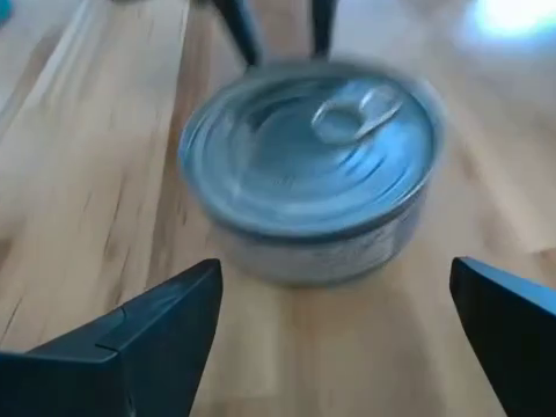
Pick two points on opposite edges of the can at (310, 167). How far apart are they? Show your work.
True size ≈ 8.4 cm
Endpoints: (310, 61), (310, 284)
Apparent size = 284 - 61 = 223 px
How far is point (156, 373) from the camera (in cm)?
7.0
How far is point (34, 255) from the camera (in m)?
0.147
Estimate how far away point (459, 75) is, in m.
0.200
